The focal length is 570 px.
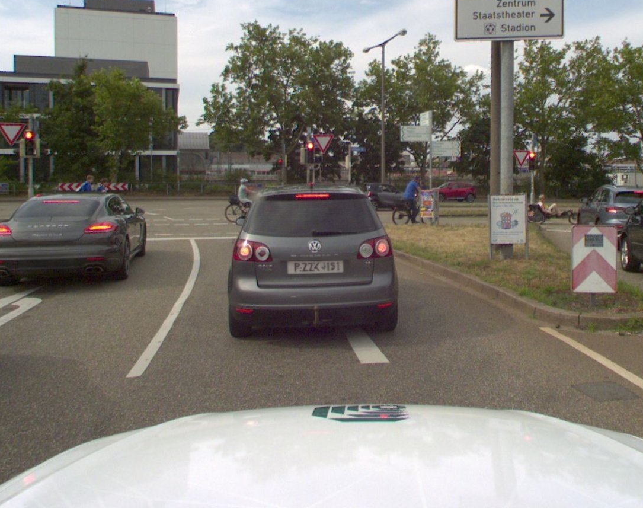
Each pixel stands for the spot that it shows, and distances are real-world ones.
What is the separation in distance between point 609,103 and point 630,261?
4173 centimetres

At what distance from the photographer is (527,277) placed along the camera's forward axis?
8020 millimetres

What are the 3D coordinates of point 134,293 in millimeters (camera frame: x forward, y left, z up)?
(8613, 2686, -529)

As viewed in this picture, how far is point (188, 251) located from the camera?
535 inches

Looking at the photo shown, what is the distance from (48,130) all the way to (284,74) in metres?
16.9

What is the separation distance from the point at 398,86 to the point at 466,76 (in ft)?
23.1

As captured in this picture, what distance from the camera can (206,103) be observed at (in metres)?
43.1

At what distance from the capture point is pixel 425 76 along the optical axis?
43921 millimetres

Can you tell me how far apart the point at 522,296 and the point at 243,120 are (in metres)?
38.1

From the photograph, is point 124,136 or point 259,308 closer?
point 259,308

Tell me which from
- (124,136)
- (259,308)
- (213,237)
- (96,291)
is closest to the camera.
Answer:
(259,308)

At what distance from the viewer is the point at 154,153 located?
60510mm

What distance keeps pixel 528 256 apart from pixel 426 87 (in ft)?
115

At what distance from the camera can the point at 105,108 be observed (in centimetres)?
3922

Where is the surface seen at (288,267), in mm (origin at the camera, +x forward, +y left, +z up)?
(5592, 297, -110)

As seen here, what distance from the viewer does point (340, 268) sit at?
18.9 ft

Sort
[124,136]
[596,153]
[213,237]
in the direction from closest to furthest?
[213,237] < [124,136] < [596,153]

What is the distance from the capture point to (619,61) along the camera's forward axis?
53237 millimetres

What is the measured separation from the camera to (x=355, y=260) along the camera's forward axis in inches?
219

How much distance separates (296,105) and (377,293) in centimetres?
4156

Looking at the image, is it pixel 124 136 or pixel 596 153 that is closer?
pixel 124 136

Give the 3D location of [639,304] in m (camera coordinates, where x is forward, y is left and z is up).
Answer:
(6.25, -3.52, -0.55)

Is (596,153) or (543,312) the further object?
(596,153)
